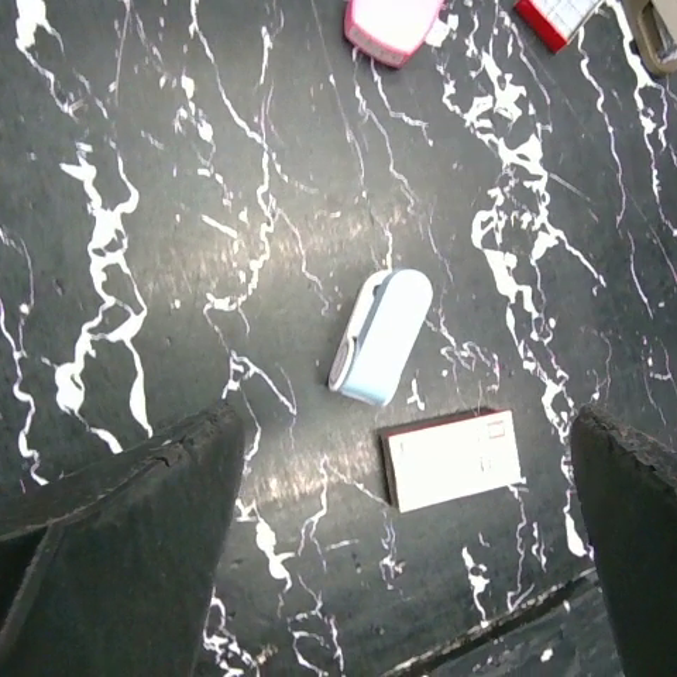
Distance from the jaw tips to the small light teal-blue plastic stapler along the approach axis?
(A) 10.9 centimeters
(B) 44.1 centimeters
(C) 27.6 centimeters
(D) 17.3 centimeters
A
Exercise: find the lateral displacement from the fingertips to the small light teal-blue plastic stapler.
0.7 centimeters left
